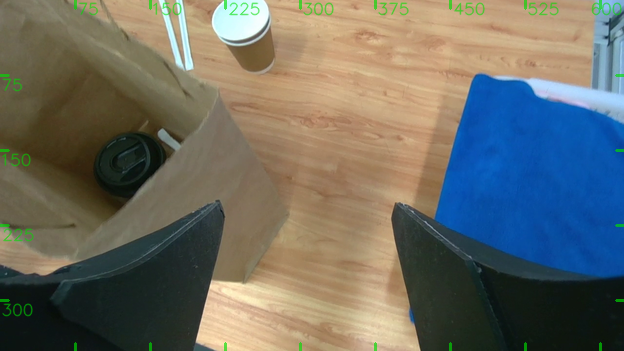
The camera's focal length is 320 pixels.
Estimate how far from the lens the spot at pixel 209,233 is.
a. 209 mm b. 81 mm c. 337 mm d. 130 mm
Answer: d.
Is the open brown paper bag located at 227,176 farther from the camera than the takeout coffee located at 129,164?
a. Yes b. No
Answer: b.
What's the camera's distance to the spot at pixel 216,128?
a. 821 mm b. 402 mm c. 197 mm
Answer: c.
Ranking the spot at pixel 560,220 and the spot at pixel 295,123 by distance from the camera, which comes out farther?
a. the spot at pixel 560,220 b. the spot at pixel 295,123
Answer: b.
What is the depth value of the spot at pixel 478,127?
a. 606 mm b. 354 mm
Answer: b.
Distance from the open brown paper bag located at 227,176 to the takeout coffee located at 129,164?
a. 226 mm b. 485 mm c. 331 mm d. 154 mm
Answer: a.
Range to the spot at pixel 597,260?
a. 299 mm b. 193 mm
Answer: a.
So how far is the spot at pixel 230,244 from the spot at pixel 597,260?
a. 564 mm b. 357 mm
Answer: b.
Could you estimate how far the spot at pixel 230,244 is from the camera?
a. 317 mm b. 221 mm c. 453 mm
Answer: a.
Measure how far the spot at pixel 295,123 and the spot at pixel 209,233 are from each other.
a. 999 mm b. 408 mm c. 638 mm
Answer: b.
